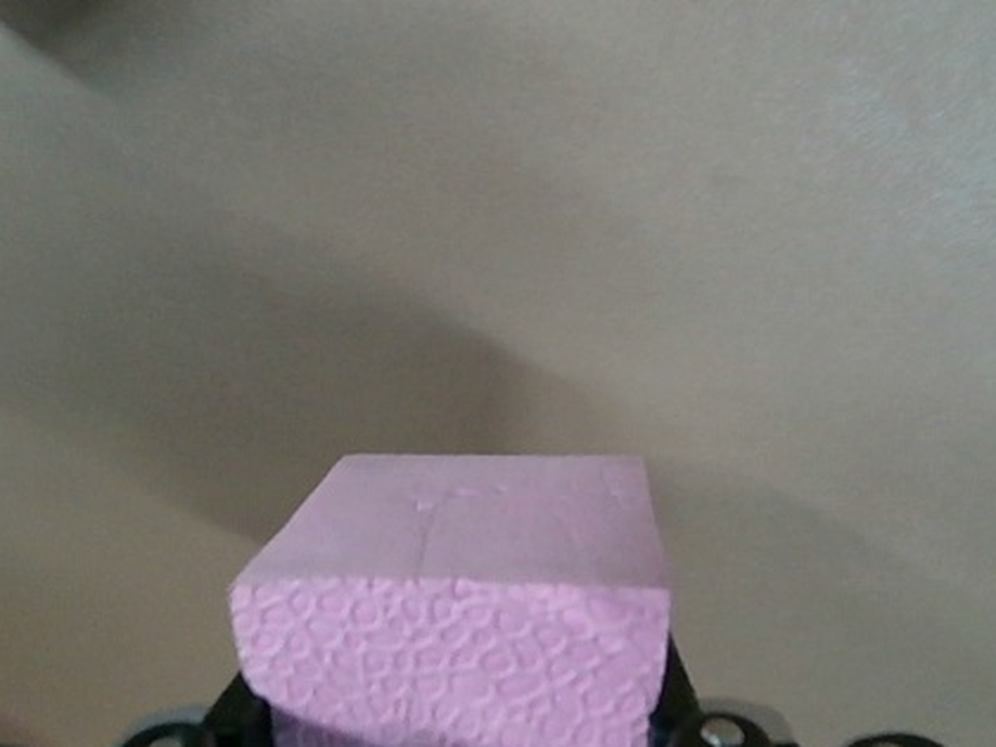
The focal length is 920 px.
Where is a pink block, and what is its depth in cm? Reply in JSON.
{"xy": [449, 624], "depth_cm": 12.0}
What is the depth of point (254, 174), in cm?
22.6
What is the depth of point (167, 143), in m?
0.227
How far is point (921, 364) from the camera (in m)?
0.217
